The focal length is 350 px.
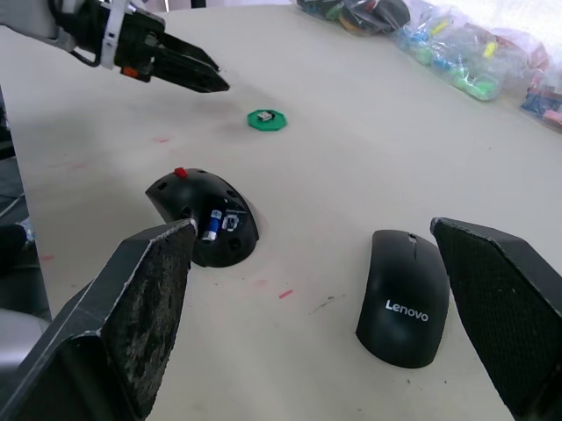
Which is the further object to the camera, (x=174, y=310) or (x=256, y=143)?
(x=256, y=143)

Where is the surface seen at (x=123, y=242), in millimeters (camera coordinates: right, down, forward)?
(-33, 7, 73)

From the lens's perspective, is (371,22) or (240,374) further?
(371,22)

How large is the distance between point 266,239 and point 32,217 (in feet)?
0.625

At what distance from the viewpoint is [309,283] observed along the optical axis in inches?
9.71

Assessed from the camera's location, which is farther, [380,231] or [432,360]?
[380,231]

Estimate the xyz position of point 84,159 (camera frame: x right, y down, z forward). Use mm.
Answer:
(-190, -48, 334)

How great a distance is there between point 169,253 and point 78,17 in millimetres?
311

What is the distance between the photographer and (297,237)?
0.279 metres

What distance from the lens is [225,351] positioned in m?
0.206

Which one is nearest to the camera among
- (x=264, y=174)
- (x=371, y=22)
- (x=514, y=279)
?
(x=514, y=279)

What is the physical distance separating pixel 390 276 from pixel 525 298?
6.46 inches

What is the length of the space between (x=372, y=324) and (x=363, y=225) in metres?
0.102

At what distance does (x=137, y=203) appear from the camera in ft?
0.970

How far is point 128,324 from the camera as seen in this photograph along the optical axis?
0.062 metres

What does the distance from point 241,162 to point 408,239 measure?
0.176m

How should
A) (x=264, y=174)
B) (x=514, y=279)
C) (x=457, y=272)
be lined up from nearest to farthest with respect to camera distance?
(x=514, y=279), (x=457, y=272), (x=264, y=174)

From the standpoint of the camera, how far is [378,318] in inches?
8.22

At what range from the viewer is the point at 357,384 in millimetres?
198

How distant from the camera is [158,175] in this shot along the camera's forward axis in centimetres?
32.3

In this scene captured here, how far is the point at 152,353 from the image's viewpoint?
7.0 cm

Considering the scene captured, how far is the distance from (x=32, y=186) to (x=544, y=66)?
69.8 centimetres

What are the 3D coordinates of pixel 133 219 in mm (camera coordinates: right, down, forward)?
(-120, 10, 282)
